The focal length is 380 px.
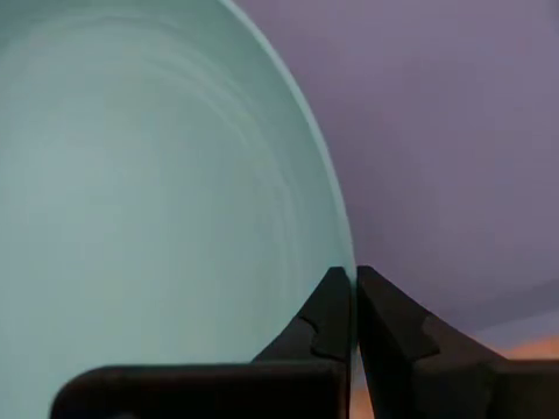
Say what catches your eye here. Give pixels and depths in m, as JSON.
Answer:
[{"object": "plate", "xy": [135, 185], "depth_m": 0.158}, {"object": "tray", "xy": [495, 139], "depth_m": 0.188}]

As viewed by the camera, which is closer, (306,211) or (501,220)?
(306,211)

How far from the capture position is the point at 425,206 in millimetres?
193

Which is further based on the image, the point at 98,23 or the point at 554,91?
the point at 554,91

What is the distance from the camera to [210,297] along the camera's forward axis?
0.146 m

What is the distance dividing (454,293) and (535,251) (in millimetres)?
42

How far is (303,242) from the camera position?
12.8cm

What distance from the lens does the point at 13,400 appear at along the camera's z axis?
172 mm

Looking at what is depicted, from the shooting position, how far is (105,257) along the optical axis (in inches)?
6.44

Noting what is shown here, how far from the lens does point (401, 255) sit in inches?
7.53

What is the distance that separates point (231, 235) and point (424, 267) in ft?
0.336

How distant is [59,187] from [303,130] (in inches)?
4.46

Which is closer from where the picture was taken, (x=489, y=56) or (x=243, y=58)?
(x=243, y=58)

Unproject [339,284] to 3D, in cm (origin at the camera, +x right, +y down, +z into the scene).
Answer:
(1.5, 1.8, 9.1)

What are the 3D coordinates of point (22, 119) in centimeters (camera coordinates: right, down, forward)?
(-11.0, -3.9, 17.2)

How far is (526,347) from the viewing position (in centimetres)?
16.0

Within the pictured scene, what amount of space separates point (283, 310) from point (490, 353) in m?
0.082

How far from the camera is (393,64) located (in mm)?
220
